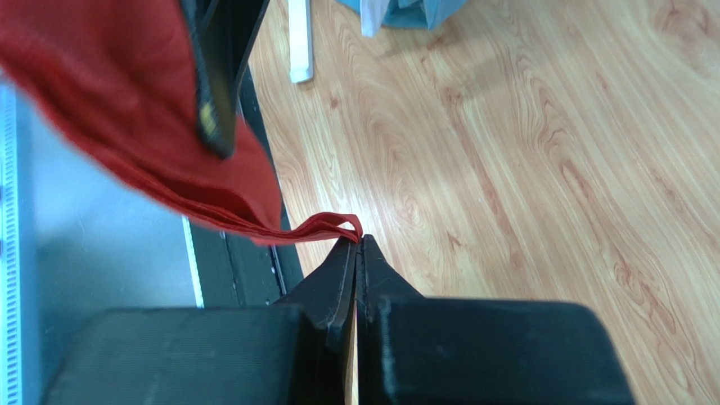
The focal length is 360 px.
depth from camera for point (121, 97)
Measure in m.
~0.088 metres
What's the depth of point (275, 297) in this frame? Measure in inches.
~19.5 inches
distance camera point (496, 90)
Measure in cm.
~47.9 centimetres
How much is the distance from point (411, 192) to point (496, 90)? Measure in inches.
~6.9 inches
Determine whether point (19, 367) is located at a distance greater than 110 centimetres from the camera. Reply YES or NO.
NO
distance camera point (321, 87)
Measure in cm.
~55.2 centimetres
